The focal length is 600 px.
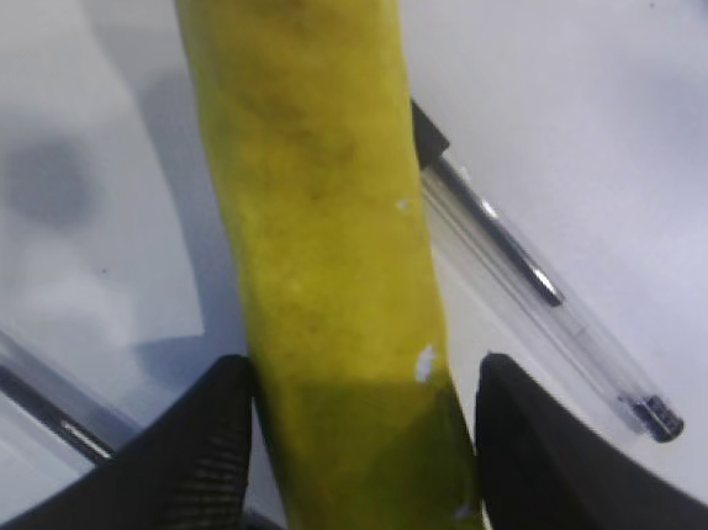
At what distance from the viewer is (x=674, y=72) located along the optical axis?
0.141m

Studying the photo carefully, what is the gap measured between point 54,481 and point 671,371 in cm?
13.9

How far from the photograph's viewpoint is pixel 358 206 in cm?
10.2

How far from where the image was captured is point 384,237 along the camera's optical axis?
104mm

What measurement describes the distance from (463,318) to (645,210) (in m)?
0.050

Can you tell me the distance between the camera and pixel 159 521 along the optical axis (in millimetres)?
71

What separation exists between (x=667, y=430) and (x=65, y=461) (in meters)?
0.135

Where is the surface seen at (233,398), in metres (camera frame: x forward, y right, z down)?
(0.104, -0.020, 0.023)

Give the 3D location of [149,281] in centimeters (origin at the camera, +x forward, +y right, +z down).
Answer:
(13.0, -4.4, 0.4)

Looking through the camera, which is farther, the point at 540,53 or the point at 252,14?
the point at 540,53

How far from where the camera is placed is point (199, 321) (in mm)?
132

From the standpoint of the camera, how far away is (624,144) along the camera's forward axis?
0.140 m

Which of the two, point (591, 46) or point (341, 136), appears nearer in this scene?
point (341, 136)

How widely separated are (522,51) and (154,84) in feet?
0.268

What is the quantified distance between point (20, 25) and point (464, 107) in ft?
0.315

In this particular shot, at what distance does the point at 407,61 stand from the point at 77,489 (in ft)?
0.340

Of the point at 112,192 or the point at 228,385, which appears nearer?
the point at 228,385

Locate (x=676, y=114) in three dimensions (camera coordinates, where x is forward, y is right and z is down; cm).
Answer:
(14.1, 7.5, -3.5)

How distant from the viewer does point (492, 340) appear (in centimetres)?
13.9

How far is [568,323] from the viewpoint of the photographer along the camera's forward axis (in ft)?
0.462

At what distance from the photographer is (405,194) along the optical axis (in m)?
0.106
